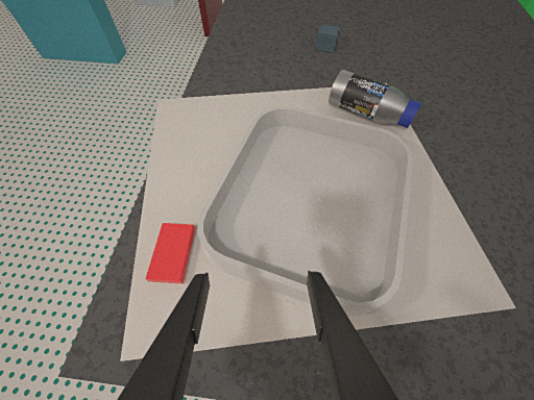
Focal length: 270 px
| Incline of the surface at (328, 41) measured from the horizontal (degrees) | 90 deg |
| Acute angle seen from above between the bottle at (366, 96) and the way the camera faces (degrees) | 58 deg |
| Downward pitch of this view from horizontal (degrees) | 58 deg |
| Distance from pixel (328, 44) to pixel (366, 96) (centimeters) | 15.9 cm |
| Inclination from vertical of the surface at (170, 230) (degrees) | 90 deg |
